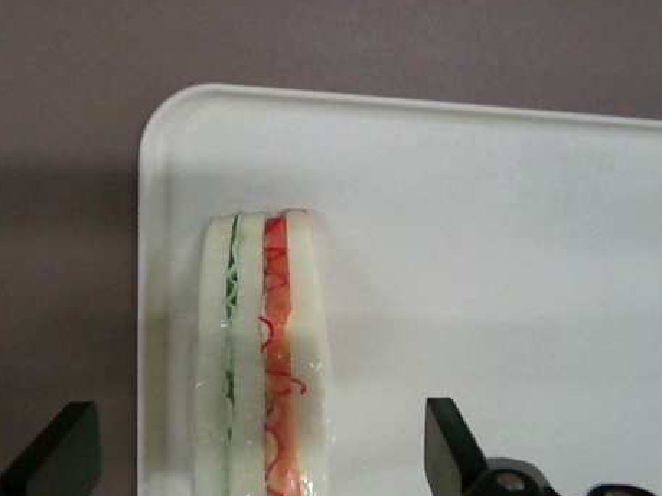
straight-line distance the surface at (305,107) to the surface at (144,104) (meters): 0.074
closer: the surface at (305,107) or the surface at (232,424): surface at (232,424)
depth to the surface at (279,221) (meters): 0.259
